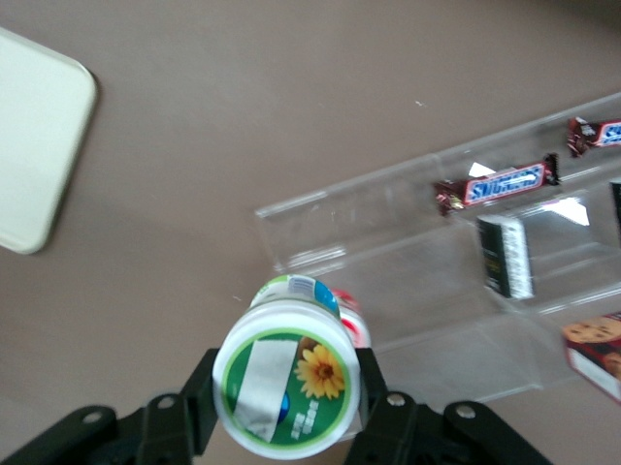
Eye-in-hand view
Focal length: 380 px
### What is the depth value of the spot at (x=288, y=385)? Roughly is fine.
130 millimeters

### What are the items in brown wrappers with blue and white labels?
Snickers bars

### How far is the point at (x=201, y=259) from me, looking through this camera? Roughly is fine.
502 millimeters

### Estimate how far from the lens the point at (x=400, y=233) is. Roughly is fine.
485 millimeters

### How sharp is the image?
It is somewhat soft, with slight blur on the small text.

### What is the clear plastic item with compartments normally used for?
Holding and sorting small items

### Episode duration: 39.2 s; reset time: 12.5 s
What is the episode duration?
39.2 s

